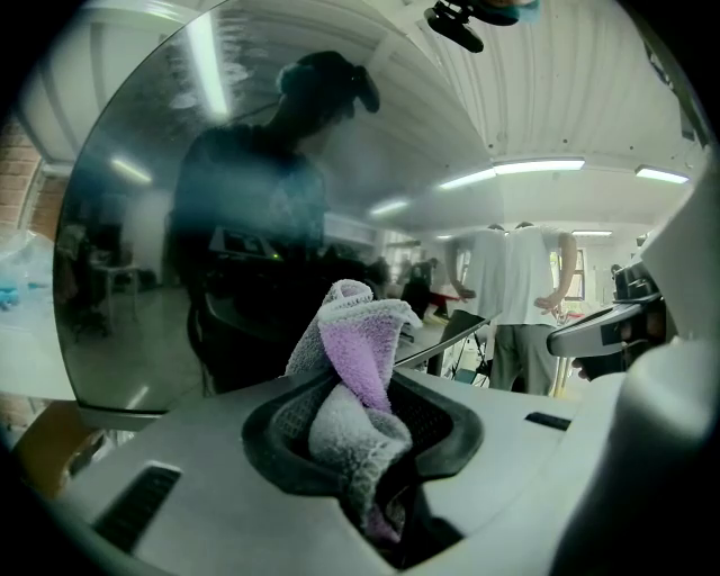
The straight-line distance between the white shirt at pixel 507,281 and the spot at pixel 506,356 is 480 millimetres.
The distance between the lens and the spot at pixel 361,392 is 80 millimetres.
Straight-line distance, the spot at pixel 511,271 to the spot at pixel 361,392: 1134 millimetres.
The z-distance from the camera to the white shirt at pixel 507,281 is 805 millimetres.
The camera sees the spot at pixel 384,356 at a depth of 86 millimetres.
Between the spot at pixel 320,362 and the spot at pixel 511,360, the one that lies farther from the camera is the spot at pixel 511,360.
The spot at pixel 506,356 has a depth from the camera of 843 millimetres.
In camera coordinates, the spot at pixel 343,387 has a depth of 85 millimetres.
